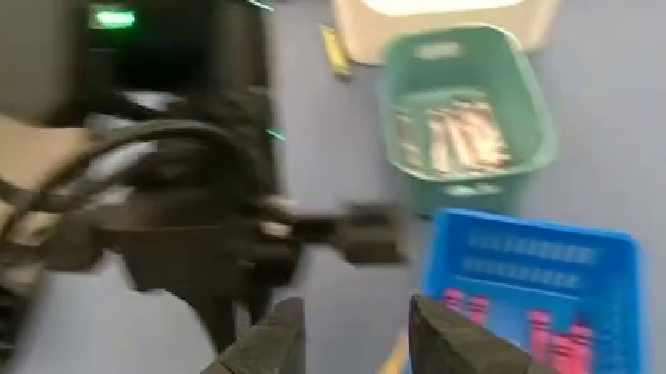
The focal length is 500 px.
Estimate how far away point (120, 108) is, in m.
0.175
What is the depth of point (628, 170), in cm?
36.9
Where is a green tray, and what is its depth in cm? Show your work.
Pixel: (462, 62)
Edge pixels: (385, 135), (546, 111)
Apparent size = √((546 − 385)² + (135 − 111)²) = 163 px
Actual size ≈ 12.3 cm
Distance from the camera = focal length × actual size / apparent size = 500 × 12.3 / 163 = 37.7 cm
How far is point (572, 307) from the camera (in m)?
0.317
